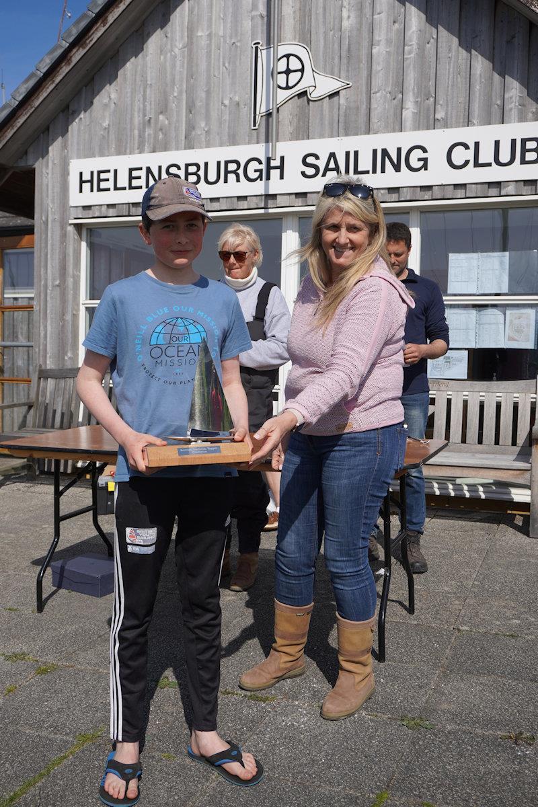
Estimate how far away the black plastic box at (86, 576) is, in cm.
467.2
